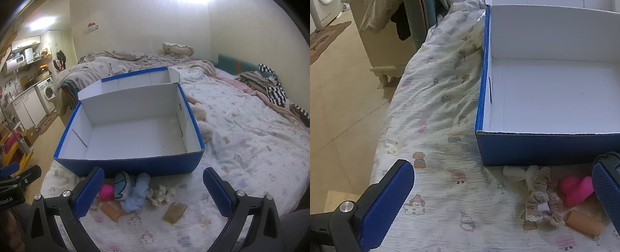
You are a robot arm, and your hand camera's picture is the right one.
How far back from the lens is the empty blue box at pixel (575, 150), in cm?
about 22.8 cm
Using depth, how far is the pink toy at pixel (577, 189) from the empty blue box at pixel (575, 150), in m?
about 0.049 m
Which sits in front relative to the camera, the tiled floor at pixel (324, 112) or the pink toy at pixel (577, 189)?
the pink toy
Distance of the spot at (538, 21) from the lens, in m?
about 0.316 m
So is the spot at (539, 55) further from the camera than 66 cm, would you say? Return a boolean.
false
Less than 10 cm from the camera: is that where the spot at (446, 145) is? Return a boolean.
false
